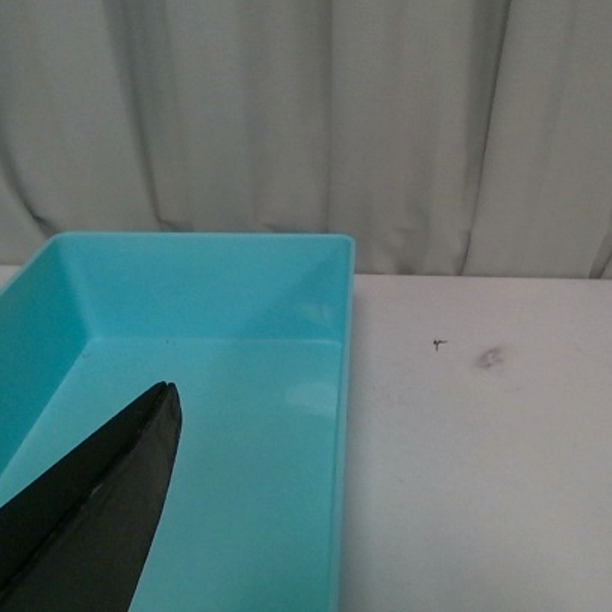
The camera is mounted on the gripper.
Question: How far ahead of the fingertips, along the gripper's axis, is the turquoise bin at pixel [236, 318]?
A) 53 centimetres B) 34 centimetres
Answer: B

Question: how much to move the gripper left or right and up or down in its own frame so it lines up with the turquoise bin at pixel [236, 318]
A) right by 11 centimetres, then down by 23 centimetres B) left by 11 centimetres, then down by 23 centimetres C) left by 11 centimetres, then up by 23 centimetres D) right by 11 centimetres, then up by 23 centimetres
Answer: B

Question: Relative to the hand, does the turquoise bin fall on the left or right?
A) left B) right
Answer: A

